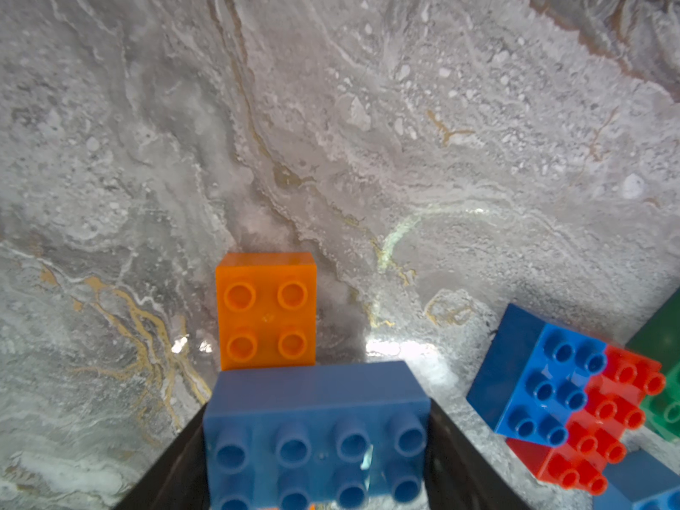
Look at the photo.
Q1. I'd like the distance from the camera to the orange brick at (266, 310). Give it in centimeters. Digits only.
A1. 9.1

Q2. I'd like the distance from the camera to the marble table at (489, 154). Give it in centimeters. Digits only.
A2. 11.7

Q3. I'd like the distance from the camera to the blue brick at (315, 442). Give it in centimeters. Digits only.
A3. 8.1

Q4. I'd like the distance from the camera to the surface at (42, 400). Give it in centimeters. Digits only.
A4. 10.2

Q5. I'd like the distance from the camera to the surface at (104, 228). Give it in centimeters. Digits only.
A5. 9.4

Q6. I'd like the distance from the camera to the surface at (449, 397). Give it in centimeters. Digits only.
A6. 13.8

